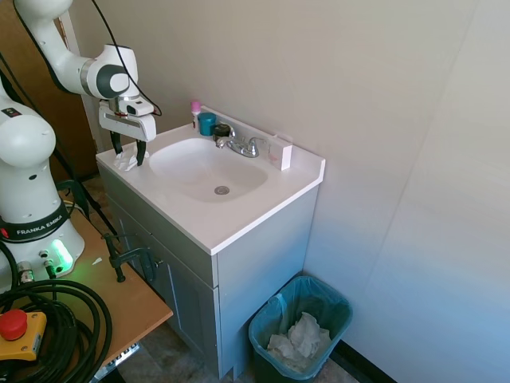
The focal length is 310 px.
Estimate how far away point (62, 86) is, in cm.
81.2
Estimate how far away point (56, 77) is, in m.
0.796
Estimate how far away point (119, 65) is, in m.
0.820
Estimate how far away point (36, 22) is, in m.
0.665
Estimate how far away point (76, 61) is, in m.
0.785
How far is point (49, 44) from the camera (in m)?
0.735
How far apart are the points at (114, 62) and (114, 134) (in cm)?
25.3
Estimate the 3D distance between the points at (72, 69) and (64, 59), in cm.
3.7
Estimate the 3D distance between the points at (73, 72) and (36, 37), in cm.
9.7
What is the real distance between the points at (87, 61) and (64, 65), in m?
0.060
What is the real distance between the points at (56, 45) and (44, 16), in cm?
13.2
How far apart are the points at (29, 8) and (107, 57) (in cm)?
19.4
